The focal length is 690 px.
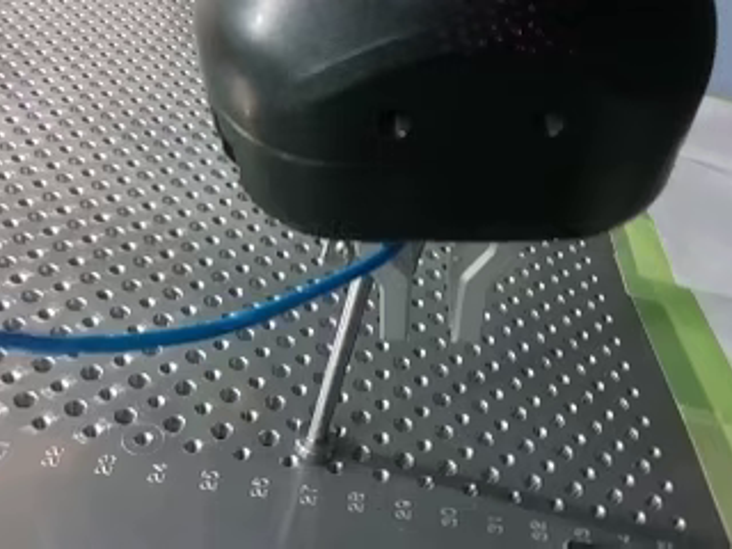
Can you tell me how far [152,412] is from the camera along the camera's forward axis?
29.5 cm

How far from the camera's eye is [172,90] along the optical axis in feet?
1.706

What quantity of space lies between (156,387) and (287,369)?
2.39 inches

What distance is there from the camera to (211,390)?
311 mm

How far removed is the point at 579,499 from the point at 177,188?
0.286 m

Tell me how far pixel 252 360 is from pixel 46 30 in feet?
1.206

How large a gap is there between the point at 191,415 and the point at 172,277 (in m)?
0.091

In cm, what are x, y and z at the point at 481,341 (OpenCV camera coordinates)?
(6.3, 3.7, 37.8)

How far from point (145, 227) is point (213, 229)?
0.037m

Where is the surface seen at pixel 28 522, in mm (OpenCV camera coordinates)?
(-119, 88, 247)

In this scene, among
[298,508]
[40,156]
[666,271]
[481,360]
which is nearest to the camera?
[298,508]

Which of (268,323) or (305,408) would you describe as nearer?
(305,408)

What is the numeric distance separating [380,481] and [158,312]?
136mm

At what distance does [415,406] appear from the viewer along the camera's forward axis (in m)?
0.332

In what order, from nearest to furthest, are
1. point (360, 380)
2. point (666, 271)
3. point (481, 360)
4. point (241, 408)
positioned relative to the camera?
point (241, 408), point (360, 380), point (481, 360), point (666, 271)

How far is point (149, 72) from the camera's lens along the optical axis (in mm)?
535

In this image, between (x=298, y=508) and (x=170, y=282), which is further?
(x=170, y=282)

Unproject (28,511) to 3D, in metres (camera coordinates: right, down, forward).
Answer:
(-0.121, 0.085, 0.250)

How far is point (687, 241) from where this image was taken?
0.531m

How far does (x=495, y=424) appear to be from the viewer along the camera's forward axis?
33.5 cm

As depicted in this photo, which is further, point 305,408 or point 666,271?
point 666,271

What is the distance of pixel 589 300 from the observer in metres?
0.433

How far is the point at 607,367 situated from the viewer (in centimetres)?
38.7
